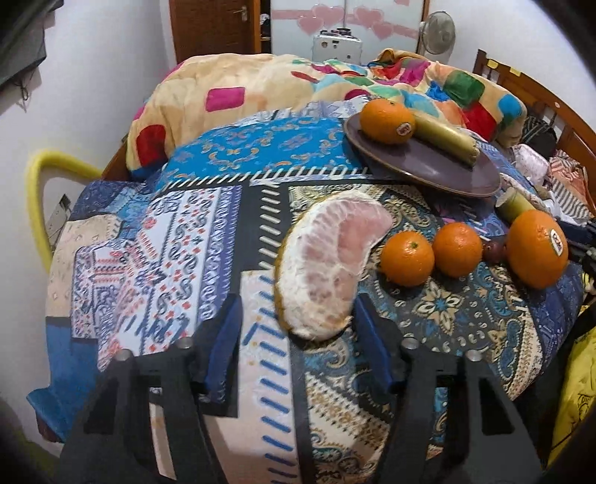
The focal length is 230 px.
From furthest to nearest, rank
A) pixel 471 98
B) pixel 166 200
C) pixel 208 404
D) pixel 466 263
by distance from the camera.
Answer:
pixel 471 98 > pixel 166 200 > pixel 466 263 > pixel 208 404

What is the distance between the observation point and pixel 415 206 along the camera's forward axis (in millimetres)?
175

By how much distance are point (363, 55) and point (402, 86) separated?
1.550 meters

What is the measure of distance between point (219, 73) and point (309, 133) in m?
0.467

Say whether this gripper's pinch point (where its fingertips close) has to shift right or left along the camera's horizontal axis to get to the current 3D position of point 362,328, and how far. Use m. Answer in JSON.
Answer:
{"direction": "right", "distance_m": 0.029}

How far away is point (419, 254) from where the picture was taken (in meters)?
0.115

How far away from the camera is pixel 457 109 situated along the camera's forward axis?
1.595 feet

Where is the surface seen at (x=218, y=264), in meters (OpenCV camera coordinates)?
(-0.051, 0.016, 0.140)

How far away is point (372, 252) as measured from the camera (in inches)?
5.74

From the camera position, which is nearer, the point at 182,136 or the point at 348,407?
the point at 348,407

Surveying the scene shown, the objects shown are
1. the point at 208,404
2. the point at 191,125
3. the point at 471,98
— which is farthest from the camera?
the point at 471,98

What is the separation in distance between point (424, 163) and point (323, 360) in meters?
0.218

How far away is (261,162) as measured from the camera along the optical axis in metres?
0.212

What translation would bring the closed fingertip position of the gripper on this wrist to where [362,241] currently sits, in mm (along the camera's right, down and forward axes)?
(39, -34, 8)

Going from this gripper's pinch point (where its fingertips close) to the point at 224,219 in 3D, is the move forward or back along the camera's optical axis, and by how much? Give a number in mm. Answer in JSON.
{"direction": "forward", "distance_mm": 35}

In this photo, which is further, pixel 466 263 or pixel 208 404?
pixel 466 263

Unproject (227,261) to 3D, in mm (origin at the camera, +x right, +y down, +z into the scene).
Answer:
(-46, 14, 141)

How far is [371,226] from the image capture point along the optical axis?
5.77 inches

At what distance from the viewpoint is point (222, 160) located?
0.217 metres

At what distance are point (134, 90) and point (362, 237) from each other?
2.061 meters

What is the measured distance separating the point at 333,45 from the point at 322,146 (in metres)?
1.629

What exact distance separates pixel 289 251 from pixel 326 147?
0.503 feet

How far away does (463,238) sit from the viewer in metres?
0.117

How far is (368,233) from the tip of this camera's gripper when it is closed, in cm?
6.1

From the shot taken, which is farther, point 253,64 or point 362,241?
point 253,64

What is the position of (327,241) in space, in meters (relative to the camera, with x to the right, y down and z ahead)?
(0.016, 0.001, 0.129)

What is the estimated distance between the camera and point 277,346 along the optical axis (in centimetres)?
10.9
